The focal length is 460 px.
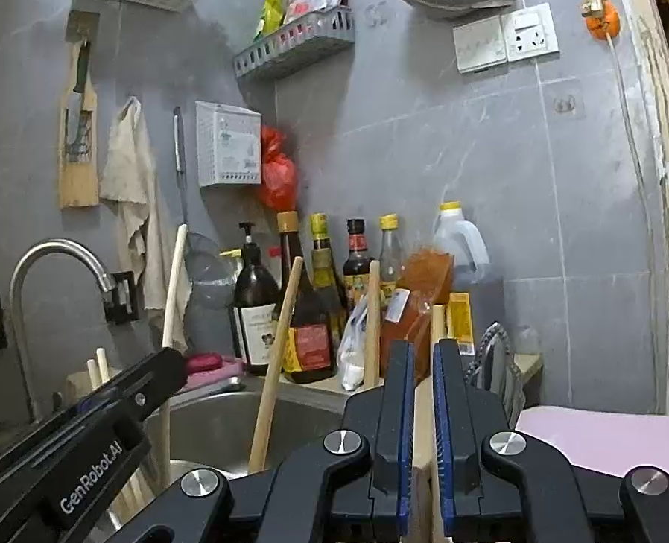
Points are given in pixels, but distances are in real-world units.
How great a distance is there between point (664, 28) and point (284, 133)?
1623 mm

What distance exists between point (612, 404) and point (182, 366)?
0.65 metres

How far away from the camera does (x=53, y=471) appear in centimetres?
8.7

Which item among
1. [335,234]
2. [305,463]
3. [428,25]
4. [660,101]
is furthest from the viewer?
[335,234]

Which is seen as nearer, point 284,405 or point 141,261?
point 284,405

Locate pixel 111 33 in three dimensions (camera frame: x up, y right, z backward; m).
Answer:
(0.415, -0.430, -0.689)

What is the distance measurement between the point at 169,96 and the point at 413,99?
18.16 inches

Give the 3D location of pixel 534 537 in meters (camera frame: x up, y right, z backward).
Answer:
(-0.040, 0.027, -0.055)

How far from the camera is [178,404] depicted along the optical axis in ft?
2.21

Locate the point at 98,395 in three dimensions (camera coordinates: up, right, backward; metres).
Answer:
(-0.049, -0.095, -0.160)

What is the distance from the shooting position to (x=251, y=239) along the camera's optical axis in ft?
2.63

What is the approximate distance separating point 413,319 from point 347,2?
0.65 m

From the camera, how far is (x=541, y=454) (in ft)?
0.24

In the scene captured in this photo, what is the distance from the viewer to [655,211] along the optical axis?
1.701 ft

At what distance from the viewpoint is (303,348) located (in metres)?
0.70

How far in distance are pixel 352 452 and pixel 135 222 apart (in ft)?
2.33

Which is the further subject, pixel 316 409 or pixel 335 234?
pixel 335 234

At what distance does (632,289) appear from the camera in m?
0.55

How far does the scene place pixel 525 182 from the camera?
25.26 inches

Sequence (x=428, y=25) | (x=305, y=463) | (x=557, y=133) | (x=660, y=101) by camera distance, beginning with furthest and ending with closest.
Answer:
(x=428, y=25)
(x=557, y=133)
(x=660, y=101)
(x=305, y=463)

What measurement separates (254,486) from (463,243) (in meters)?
0.61

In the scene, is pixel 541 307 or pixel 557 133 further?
pixel 541 307

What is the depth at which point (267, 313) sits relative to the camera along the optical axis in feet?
2.51
